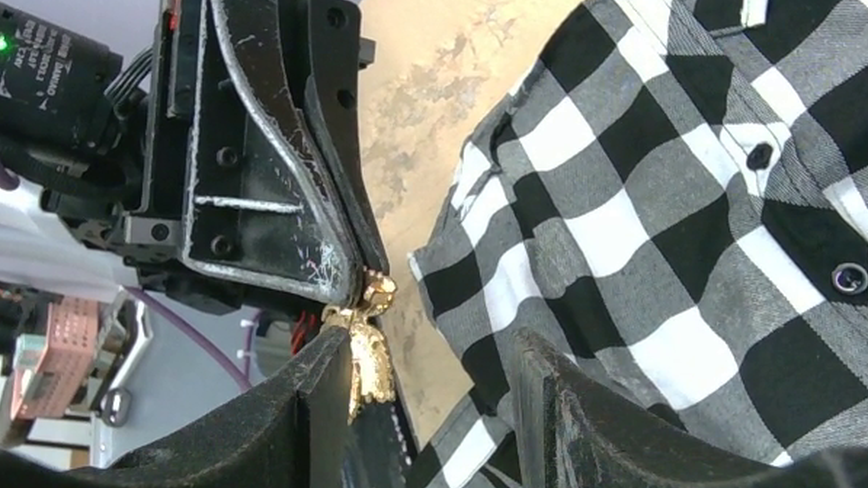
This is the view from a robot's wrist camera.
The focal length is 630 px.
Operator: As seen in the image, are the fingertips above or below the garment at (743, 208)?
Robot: below
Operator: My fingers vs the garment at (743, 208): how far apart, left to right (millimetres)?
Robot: 132 millimetres right
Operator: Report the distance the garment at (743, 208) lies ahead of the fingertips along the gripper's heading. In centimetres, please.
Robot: 10.6 centimetres
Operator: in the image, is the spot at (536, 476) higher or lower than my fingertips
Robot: lower
